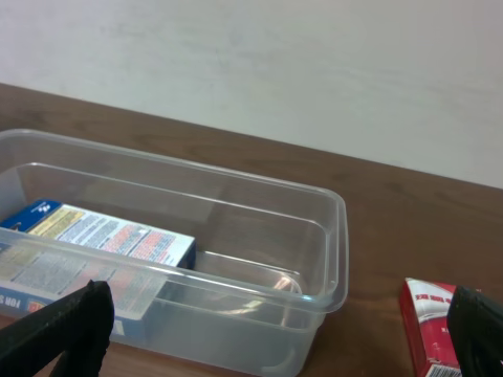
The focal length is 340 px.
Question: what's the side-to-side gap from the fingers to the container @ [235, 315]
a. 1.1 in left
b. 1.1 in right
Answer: a.

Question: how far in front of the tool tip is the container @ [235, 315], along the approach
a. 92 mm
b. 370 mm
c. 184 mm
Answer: a.

